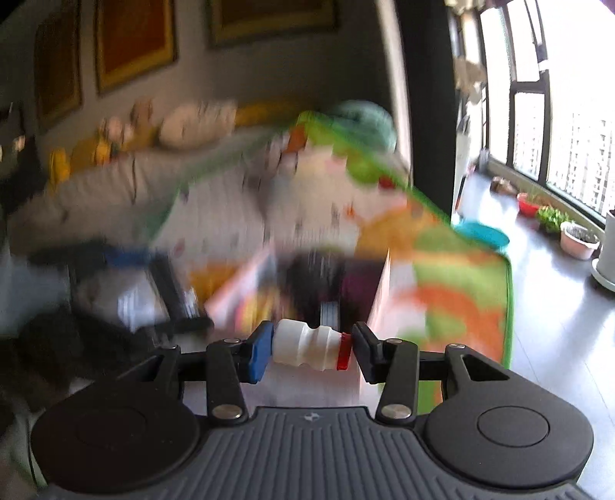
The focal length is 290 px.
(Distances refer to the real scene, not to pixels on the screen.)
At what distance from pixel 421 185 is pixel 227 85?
1.123 meters

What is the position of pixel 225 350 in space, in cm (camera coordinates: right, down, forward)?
(-2.7, 2.8, 8.4)

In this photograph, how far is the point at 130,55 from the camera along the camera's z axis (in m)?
1.183

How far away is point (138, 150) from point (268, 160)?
109.7cm

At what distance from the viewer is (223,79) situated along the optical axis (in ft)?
4.162

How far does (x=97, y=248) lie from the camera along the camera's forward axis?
19.2 cm

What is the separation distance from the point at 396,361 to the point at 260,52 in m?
1.601

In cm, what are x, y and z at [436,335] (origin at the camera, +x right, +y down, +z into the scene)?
(16.9, 10.2, 35.6)

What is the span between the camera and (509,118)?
237.4cm

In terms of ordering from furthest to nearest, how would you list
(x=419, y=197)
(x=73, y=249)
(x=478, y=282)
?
(x=419, y=197)
(x=478, y=282)
(x=73, y=249)

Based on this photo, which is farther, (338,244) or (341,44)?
(341,44)

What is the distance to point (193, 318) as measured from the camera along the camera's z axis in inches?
6.97

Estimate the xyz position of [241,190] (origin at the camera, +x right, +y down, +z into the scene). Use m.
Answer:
(-0.211, -0.209, 0.823)

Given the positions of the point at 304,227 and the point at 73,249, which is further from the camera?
the point at 304,227

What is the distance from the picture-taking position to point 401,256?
56.7 cm

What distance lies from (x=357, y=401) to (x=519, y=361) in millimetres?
985

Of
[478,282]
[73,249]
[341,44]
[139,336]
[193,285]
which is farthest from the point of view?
[341,44]

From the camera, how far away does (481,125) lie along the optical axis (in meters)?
2.963

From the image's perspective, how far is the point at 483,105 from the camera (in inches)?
110.99

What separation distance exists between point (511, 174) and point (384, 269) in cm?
300.2

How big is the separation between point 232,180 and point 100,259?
2.264 feet

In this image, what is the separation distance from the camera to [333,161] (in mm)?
660

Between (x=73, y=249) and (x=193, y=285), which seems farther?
(x=193, y=285)
